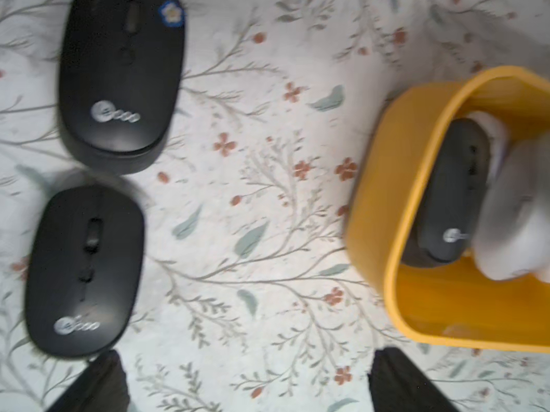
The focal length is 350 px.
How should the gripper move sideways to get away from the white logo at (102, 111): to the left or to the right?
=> right
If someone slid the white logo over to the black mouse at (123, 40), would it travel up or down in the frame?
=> up
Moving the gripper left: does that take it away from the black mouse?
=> no
